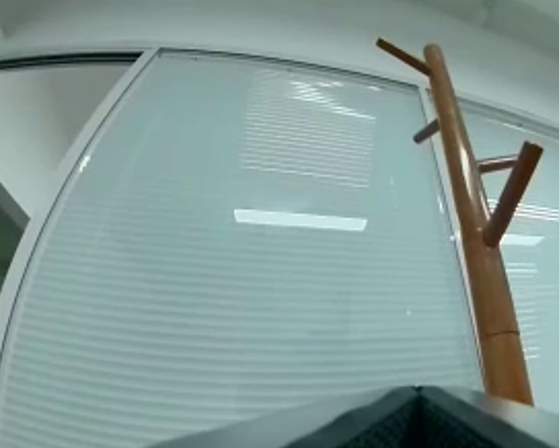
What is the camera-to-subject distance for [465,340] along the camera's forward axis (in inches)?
22.39

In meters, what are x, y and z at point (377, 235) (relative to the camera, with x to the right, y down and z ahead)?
(0.226, 0.026, 0.712)

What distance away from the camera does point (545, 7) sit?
1.071 m

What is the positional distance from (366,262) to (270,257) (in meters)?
0.212

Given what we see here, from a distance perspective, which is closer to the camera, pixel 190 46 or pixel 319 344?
pixel 319 344

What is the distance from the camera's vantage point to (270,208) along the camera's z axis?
75.5 cm

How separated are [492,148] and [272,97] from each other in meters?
0.731

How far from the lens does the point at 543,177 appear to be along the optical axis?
776mm

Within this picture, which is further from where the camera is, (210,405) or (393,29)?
(393,29)

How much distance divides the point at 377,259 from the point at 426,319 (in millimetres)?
177

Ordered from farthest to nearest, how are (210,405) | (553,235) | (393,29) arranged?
(393,29) > (553,235) > (210,405)

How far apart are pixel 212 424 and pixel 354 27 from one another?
1.435 meters

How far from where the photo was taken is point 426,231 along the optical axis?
715mm

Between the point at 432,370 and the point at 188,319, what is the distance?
502 millimetres

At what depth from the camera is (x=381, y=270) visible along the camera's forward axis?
0.667 metres

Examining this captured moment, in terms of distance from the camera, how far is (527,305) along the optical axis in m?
0.559

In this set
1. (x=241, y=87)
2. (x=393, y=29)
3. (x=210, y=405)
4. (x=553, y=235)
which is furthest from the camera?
(x=393, y=29)

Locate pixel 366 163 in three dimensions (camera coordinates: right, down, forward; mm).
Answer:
(230, -170, 827)

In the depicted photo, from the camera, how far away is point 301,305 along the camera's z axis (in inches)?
24.97

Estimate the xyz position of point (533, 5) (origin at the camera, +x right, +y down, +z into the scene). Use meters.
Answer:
(1.223, -1.258, 1.095)

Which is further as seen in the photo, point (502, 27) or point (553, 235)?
point (502, 27)

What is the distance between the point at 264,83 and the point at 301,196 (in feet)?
1.492

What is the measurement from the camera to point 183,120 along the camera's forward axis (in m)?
0.909
